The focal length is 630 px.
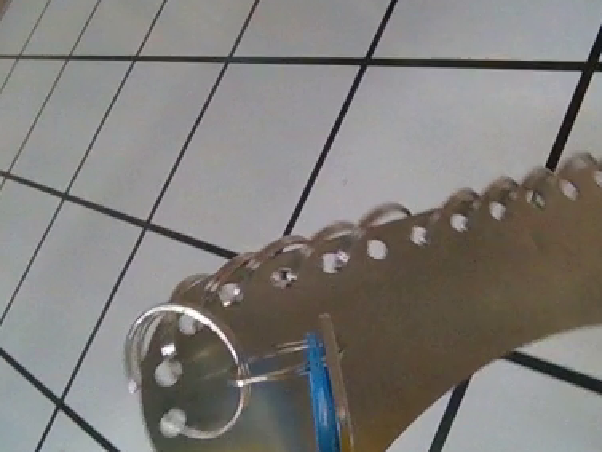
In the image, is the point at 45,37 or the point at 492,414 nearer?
the point at 492,414

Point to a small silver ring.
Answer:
[184, 355]

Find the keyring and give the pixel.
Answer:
[326, 411]

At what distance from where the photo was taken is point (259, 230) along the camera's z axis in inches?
10.95

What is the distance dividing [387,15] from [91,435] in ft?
0.770

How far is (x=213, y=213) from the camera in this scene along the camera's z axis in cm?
30.4

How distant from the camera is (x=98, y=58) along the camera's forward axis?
45.9cm

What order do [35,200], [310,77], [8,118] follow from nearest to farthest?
[310,77]
[35,200]
[8,118]

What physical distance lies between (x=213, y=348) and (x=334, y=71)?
210mm

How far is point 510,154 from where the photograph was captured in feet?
0.705

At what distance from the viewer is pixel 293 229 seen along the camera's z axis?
266 mm

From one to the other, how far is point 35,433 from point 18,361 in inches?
2.17

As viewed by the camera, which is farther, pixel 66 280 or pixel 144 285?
pixel 66 280

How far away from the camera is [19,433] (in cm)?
32.9

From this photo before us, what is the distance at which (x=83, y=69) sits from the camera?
0.466 meters

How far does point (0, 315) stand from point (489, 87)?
320 millimetres

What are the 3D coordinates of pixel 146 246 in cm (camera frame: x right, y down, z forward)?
(-7.9, 1.1, 32.7)

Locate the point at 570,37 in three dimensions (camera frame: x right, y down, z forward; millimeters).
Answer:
(94, -66, 219)

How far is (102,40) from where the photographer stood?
465 millimetres
